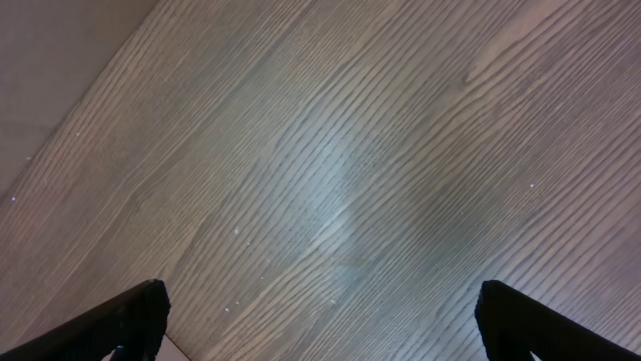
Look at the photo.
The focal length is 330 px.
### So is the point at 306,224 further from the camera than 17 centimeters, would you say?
Yes

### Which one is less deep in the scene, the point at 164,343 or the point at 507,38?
The point at 507,38

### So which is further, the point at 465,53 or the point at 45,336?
The point at 465,53

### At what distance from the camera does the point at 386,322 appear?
39.4 centimeters

